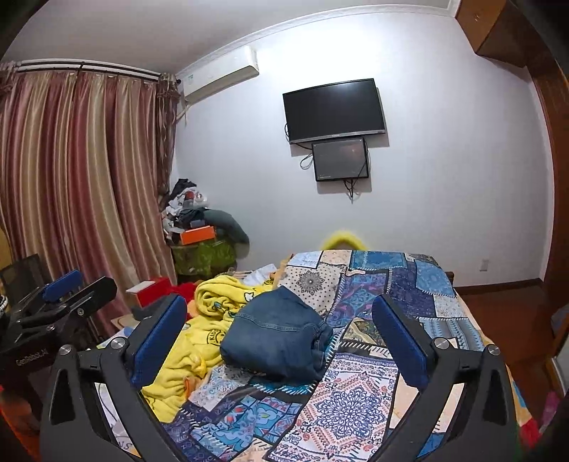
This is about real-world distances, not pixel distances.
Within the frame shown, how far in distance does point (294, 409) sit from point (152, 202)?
1.889m

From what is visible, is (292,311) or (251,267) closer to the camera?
(292,311)

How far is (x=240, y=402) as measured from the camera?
1.249ft

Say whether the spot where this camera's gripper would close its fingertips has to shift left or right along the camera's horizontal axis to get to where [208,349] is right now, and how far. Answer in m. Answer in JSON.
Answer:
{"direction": "left", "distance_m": 0.190}

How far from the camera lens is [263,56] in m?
1.451

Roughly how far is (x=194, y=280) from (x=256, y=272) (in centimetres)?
78.6

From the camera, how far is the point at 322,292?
75.3 centimetres

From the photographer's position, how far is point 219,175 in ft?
6.317

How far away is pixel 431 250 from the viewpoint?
4.365ft

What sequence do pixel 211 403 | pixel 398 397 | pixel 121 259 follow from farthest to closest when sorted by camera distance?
pixel 121 259 → pixel 211 403 → pixel 398 397

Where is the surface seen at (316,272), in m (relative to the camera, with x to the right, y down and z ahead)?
(0.150, 0.139, 0.809)

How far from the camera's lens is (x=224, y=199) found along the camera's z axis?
1.971 m

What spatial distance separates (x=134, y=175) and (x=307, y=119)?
1.440 metres

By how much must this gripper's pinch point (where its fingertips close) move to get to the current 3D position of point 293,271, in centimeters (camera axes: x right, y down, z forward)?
(6.1, 9.9, 69.4)

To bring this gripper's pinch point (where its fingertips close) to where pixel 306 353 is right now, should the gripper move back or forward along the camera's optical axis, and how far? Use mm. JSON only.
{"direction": "forward", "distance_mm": 322}

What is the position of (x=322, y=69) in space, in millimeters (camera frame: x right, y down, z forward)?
(352, -1292, 1306)

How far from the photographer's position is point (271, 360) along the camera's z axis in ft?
1.469

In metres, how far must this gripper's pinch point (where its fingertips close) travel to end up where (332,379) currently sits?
0.439

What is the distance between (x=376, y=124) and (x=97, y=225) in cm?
205.3

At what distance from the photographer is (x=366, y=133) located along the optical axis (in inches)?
50.31

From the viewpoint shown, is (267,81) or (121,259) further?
(267,81)

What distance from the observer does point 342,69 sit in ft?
4.084

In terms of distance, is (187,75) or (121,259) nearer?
(121,259)

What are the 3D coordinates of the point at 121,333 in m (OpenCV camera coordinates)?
(-0.745, 0.466, 0.776)

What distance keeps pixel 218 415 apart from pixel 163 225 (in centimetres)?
178.4

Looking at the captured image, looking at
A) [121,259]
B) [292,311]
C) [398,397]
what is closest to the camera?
[398,397]

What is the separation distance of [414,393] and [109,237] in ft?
5.892
